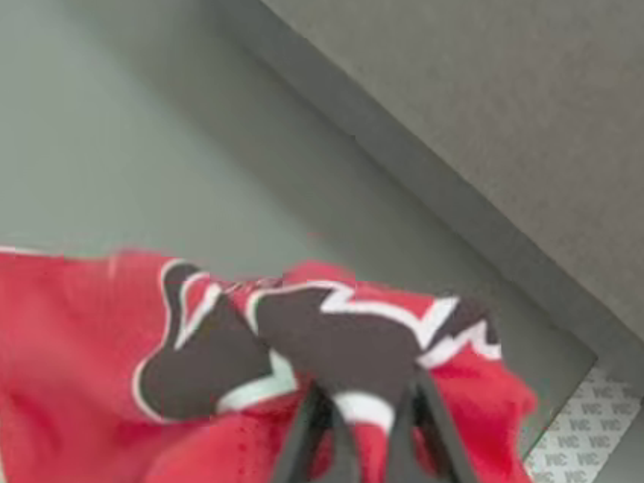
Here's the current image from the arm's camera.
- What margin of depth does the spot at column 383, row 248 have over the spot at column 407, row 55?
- 119 millimeters.
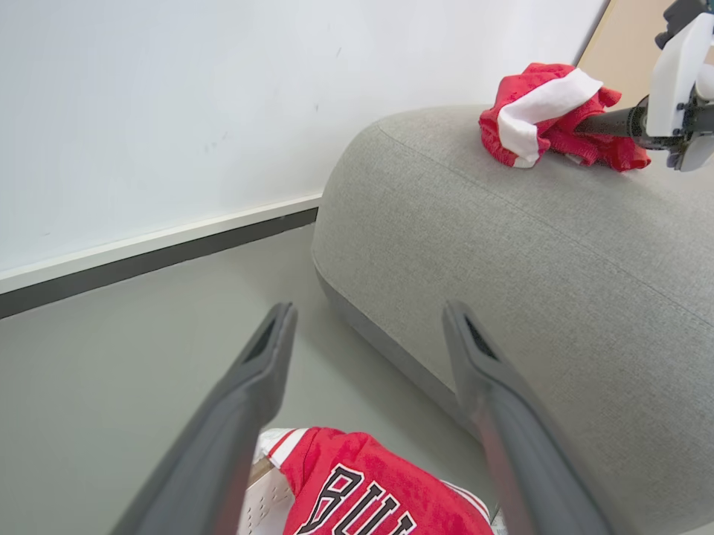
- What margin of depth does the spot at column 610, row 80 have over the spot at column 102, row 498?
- 884 millimeters.
